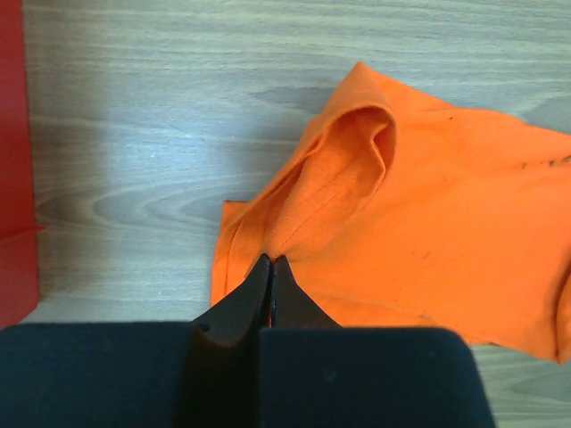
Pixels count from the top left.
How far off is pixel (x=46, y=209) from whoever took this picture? About 22.6 centimetres.
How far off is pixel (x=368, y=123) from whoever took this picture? About 16.8 centimetres.
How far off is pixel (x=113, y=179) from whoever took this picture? About 22.6 centimetres.
